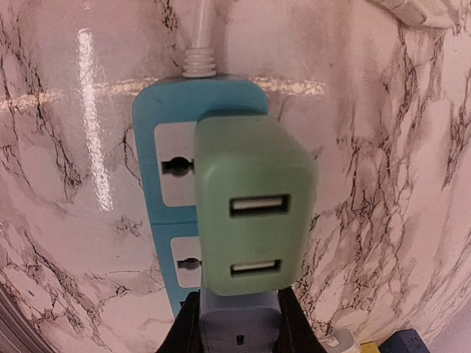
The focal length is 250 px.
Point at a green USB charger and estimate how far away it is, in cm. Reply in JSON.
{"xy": [255, 176], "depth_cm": 4.8}
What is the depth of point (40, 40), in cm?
8.8
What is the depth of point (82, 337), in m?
0.185
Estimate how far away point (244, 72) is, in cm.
11.0
